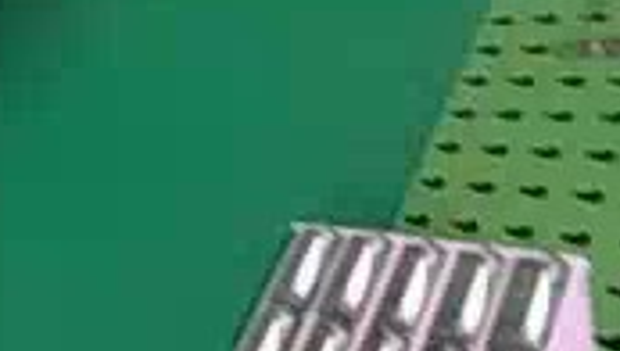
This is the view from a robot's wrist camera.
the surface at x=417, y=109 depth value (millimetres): 847
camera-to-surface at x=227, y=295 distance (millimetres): 571
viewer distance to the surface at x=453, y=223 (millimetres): 796
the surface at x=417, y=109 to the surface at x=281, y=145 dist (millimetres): 268
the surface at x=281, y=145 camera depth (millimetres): 618
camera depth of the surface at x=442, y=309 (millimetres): 546
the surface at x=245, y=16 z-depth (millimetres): 562
